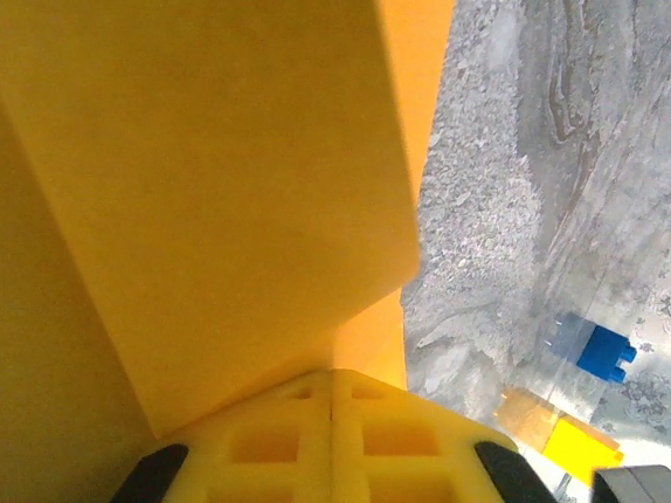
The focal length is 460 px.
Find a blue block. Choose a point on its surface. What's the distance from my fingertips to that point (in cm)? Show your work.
Where the fingertips would meet: at (326, 395), depth ≈ 9.3 cm
Blue block: at (609, 348), depth ≈ 29.7 cm
Ahead = object depth − fingertip depth = 29.7 − 9.3 = 20.4 cm
Right of the fingertips ≈ 18.8 cm
Down from the fingertips ≈ 4.7 cm
Distance = √(ahead² + right² + down²) = √(20.4² + 18.8² + 4.7²) = 28.1 cm
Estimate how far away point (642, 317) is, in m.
0.564
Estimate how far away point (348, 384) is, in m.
0.082
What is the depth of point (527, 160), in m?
0.126
